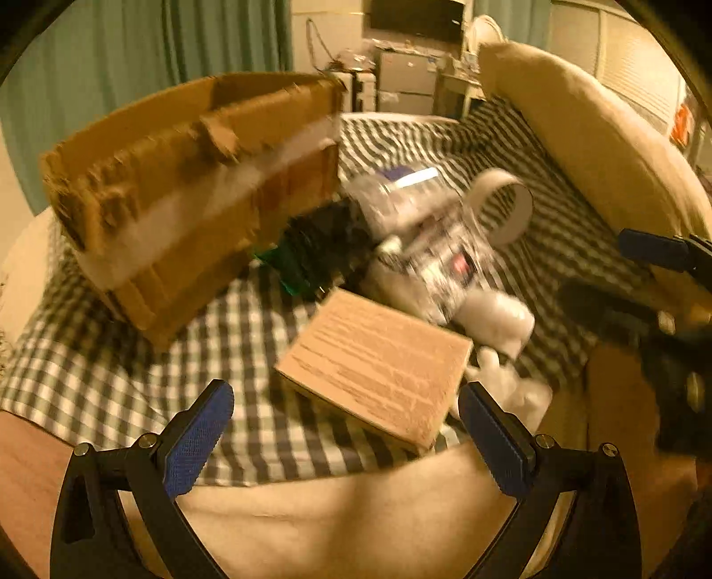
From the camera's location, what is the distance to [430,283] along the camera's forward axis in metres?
0.170

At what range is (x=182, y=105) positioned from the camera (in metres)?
0.243

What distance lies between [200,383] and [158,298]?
7.0 cm

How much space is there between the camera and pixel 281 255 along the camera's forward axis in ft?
0.674

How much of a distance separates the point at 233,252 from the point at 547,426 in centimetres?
27.7

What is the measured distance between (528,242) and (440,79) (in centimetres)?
204.2

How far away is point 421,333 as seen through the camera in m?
0.165

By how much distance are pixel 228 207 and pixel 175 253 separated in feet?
0.161

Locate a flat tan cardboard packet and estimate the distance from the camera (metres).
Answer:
(376,363), 0.156 metres

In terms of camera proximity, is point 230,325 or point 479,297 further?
point 230,325

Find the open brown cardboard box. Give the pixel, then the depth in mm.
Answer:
(192, 187), 129 mm

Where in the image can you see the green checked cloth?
(111, 374)

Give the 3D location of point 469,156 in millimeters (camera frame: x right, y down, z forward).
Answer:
(218, -263, 395)

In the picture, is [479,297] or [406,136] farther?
[406,136]

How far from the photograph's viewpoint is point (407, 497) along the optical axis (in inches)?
5.10

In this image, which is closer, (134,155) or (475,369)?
(134,155)

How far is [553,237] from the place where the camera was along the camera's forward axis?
22.0 centimetres

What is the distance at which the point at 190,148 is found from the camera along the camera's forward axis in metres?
0.111

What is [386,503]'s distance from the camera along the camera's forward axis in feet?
0.420

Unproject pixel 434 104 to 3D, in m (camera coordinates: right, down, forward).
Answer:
(0.617, -1.405, 1.460)
